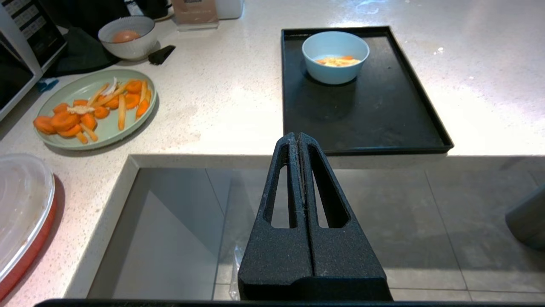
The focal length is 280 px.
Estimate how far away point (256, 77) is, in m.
0.549
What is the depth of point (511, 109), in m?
0.478
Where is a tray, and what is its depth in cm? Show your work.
Location: (368, 116)
Edge pixels: (282, 92), (424, 89)
Size in pixels = √((424 - 282)² + (92 - 89)²) = 142 px
True size ≈ 25.3 cm
Depth = focal length · true size / size in pixels = 280 · 25.3 / 142 = 49.9 cm
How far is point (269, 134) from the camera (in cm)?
45.6
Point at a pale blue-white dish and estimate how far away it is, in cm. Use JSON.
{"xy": [332, 44], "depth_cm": 54.9}
